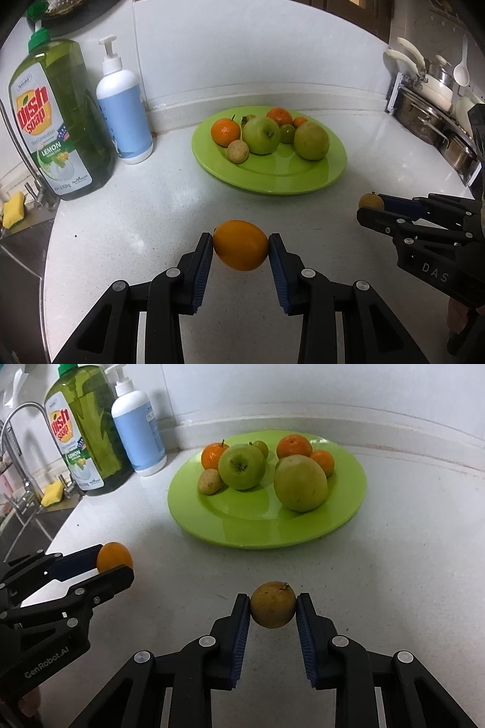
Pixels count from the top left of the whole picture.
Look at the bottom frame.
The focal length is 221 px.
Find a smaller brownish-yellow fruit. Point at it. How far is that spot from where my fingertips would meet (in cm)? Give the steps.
Where the fingertips would meet: pixel (274, 601), depth ≈ 12.9 cm
Smaller brownish-yellow fruit: pixel (274, 604), depth ≈ 11.0 cm
Ahead = object depth - fingertip depth = 11.0 - 12.9 = -1.9 cm
Right of the fingertips ≈ -0.1 cm
Down from the fingertips ≈ -0.4 cm
Straight-line distance = sqrt(ahead^2 + right^2 + down^2) = sqrt((-1.9)^2 + (-0.1)^2 + (-0.4)^2) = 1.9 cm
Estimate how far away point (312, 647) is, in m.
0.08
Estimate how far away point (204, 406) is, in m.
0.29
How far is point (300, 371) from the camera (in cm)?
24.3
